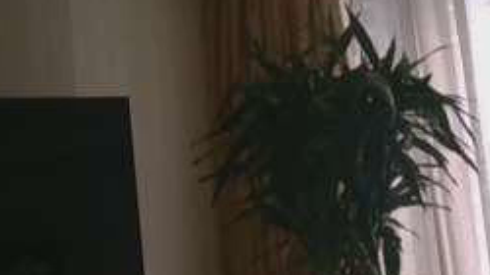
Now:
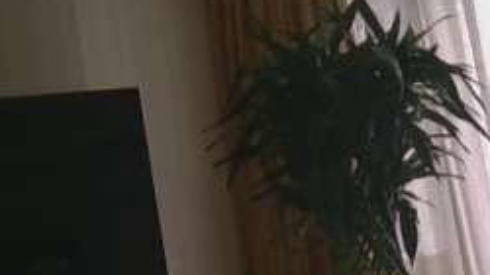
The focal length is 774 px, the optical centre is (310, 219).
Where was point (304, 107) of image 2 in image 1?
[295, 127]
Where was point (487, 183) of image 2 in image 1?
[472, 215]
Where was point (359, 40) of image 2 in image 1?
[353, 65]
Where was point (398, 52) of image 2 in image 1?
[392, 79]
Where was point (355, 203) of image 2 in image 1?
[340, 227]
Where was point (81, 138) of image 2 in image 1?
[67, 144]
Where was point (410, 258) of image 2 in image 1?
out of view
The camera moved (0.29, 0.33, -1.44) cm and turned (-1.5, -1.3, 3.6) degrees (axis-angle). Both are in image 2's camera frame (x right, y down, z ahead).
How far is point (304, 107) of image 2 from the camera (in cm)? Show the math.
In image 1: (295, 127)
Lens distortion: small
Without the rotation = (295, 127) rotated by (1.5, 1.3, -3.6) degrees = (306, 107)
Disparity in x = 306 - 304 = 2 px, too small to triangulate
Estimated depth ~ 190.6 cm
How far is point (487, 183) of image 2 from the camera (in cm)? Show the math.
In image 1: (472, 215)
Lens distortion: small
Without the rotation = (472, 215) rotated by (1.5, 1.3, -3.6) degrees = (489, 184)
Disparity in x = 489 - 487 = 2 px, too small to triangulate
Estimated depth ~ 257.9 cm
